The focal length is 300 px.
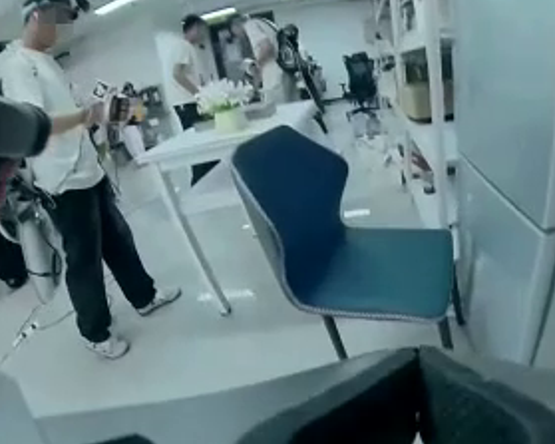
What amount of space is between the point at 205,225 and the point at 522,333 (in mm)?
2291

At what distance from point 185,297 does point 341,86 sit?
4.090 metres

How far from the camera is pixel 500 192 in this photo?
49.3cm

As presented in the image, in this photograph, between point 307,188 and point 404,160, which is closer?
point 307,188

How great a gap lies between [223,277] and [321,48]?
163.66 inches

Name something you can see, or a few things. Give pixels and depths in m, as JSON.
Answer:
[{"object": "chair", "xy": [345, 241], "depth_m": 0.971}]

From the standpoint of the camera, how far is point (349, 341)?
1144 millimetres

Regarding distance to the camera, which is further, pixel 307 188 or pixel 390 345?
pixel 390 345

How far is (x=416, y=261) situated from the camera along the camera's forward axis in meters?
0.778

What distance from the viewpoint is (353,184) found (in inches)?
93.59

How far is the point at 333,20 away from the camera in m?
4.282

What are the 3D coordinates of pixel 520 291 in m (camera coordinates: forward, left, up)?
(0.459, -0.461, -0.152)

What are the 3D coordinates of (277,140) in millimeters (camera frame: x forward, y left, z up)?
(851, 7, 222)

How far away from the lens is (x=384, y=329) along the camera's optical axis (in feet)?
3.660

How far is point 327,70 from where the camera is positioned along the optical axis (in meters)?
4.634

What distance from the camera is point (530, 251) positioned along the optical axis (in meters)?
0.399

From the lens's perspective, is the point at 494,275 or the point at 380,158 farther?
the point at 380,158

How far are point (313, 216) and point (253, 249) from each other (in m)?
1.130
